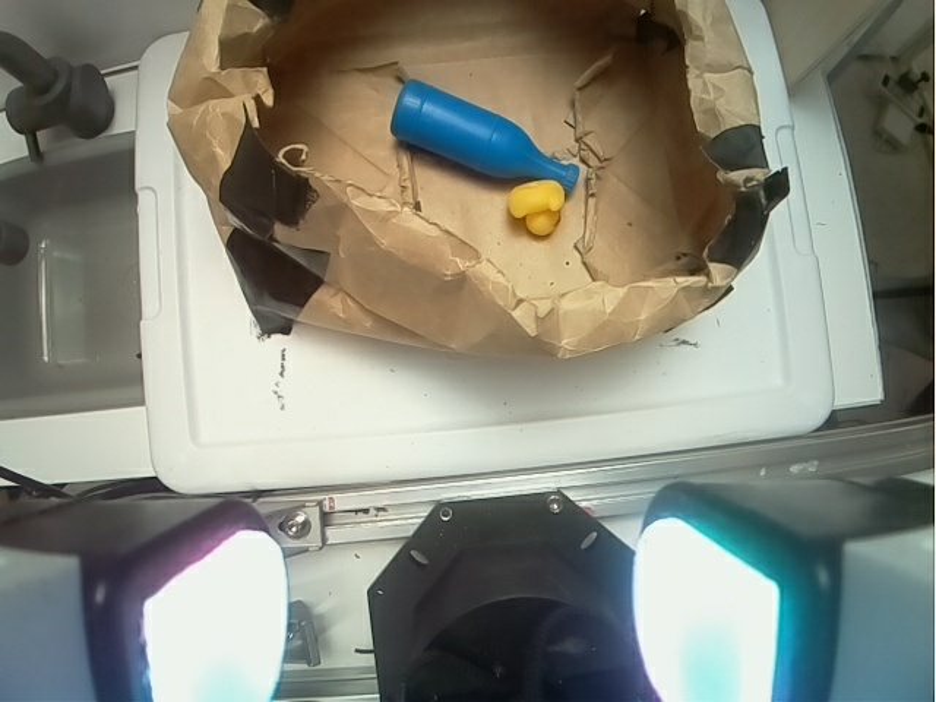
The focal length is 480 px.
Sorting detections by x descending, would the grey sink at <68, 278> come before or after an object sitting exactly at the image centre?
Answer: after
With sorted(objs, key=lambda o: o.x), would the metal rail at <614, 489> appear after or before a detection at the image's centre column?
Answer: after
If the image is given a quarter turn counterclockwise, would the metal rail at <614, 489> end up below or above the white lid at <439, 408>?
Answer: above
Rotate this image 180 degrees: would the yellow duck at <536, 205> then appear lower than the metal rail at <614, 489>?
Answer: yes
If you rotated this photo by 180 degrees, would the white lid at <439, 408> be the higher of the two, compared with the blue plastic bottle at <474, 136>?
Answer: yes
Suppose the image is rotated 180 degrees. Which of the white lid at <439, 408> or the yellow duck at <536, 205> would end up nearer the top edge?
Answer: the white lid
